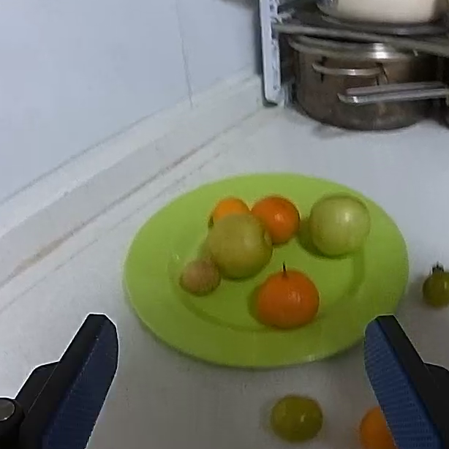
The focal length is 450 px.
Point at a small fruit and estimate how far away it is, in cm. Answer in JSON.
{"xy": [276, 213], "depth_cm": 36.2}
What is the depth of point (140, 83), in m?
0.46
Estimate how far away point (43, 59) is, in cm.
35.5
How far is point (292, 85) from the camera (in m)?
0.63
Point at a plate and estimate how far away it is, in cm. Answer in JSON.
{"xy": [215, 328], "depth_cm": 29.9}
